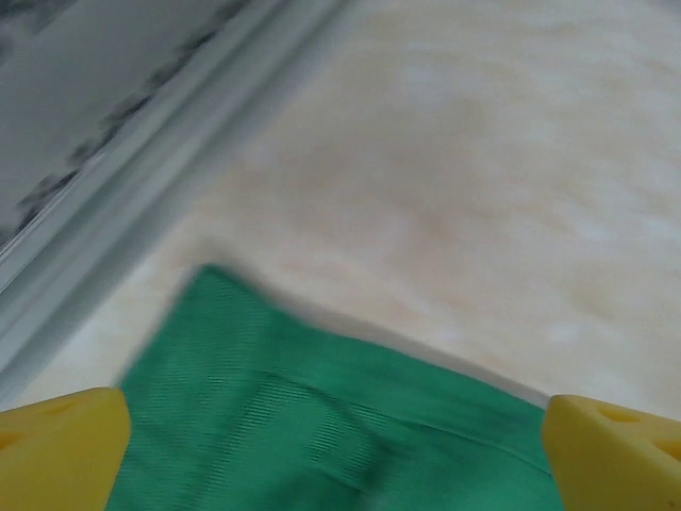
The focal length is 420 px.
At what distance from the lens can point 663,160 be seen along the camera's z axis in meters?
0.230

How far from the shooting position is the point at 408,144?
20.8cm

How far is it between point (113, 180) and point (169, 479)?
138mm

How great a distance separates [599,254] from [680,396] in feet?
0.255

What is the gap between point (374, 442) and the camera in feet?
0.568

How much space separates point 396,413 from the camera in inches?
6.92

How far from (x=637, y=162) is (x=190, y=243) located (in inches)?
9.37

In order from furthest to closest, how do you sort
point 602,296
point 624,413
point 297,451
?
point 602,296
point 297,451
point 624,413

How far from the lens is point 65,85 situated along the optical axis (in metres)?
0.183

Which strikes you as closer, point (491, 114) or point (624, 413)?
point (624, 413)

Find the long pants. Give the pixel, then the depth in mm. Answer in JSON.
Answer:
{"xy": [320, 415], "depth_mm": 173}

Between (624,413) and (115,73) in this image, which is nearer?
(624,413)

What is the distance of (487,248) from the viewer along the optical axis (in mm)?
203

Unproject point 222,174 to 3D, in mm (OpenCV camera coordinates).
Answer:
(-51, -39, 191)

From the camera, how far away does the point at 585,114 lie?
0.749ft

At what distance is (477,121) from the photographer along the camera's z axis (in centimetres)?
21.7

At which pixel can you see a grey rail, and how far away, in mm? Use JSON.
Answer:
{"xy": [138, 138], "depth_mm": 213}

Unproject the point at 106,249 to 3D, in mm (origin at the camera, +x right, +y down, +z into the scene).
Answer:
(-103, -4, 188)

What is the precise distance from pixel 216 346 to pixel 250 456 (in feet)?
0.151
